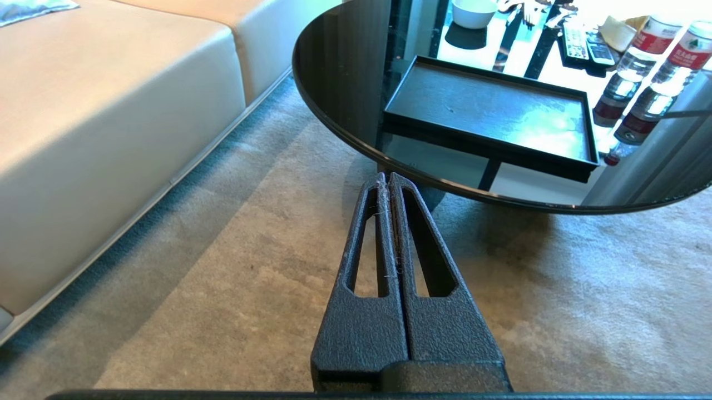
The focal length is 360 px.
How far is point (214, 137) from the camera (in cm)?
108.1
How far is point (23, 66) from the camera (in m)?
0.762
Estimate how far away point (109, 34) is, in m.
0.889
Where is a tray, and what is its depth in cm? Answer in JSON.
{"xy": [503, 117], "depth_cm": 67.1}
